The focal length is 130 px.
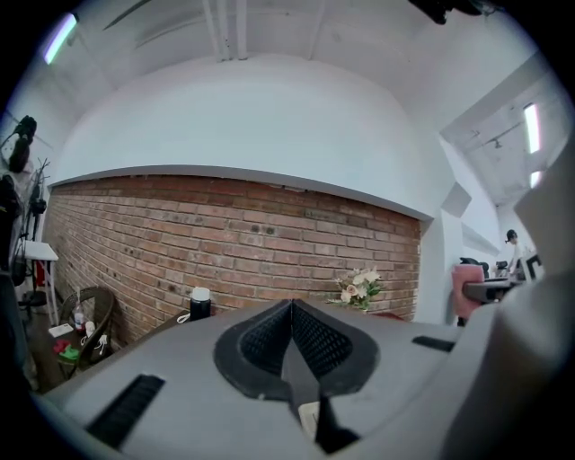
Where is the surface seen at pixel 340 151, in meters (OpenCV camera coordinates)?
(0.259, -0.407, 0.606)

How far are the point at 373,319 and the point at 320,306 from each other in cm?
3.9

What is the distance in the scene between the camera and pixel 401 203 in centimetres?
62.0

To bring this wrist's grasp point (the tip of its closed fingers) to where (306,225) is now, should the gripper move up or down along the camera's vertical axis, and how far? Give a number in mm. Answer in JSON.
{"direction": "up", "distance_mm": 84}

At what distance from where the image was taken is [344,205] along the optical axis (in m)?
0.717

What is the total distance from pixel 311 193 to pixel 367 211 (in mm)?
361

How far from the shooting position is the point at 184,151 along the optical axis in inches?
19.67

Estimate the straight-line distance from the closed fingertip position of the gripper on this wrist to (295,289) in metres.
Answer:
0.545

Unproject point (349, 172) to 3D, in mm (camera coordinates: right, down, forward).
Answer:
(285, -286, 593)

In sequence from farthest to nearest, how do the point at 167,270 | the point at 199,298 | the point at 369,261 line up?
the point at 369,261 > the point at 167,270 > the point at 199,298

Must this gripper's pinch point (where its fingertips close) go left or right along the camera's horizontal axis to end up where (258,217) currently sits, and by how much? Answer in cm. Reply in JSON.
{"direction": "left", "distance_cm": 16.1}

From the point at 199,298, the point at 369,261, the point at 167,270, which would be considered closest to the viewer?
the point at 199,298

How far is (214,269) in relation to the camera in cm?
56.9

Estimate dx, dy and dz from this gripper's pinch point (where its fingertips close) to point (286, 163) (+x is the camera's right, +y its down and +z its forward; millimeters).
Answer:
(-25, -347, 443)

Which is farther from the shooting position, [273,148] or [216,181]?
[216,181]

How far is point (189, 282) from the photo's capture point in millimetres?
537

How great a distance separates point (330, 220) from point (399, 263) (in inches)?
21.91

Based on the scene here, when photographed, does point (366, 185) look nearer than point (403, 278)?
Yes

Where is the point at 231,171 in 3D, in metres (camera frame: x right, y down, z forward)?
(-0.261, -0.267, 0.545)

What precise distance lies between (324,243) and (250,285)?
412 mm

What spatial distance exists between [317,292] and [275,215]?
431 millimetres

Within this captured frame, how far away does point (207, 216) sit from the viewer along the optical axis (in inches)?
23.75

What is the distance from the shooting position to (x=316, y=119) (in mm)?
622

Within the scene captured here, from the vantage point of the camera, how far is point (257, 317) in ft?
0.245

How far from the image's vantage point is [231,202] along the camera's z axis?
0.631 m

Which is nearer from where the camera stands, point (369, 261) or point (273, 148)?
point (273, 148)

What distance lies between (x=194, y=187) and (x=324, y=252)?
76.4cm
